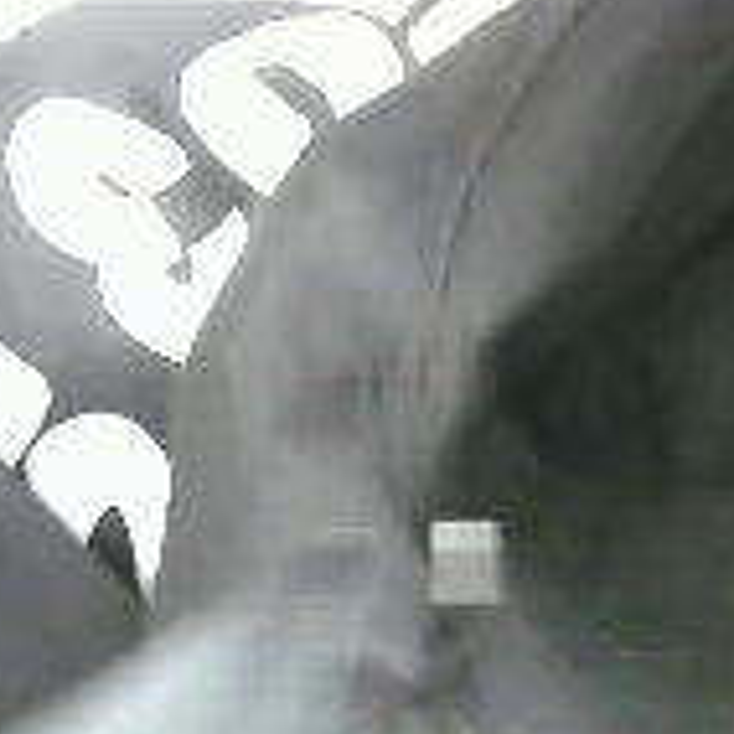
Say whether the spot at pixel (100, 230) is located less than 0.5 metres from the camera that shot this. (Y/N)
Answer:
Y.
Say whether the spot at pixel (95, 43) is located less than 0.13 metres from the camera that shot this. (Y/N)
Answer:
N.
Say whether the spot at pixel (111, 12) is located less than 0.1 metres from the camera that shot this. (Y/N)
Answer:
N.
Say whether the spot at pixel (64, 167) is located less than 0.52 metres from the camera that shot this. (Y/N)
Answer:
Y.
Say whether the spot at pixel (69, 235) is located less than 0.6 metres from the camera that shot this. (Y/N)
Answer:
Y.
